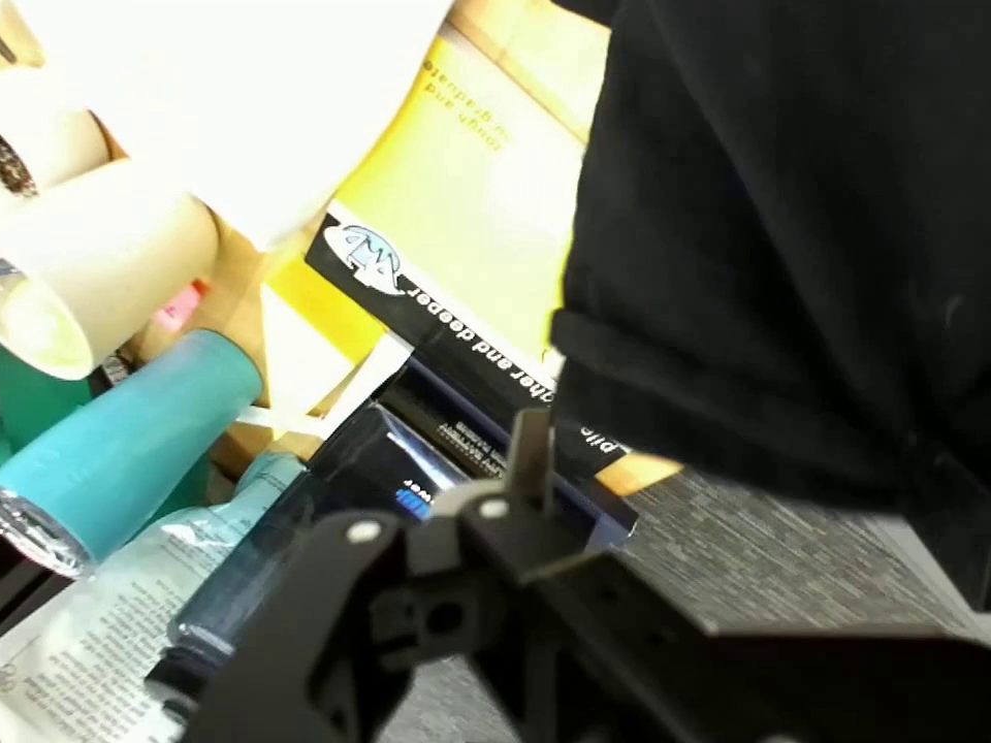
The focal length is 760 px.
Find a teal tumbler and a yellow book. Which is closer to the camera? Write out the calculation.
Teal tumbler: at (130, 444), depth ≈ 50.3 cm
Yellow book: at (482, 175), depth ≈ 38.1 cm
Compare the depths: 38.1 < 50.3
Answer: yellow book
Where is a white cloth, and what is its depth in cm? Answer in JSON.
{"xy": [234, 94], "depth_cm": 35.7}
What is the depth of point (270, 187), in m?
0.386
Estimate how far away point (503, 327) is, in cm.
44.5
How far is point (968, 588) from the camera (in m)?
0.137
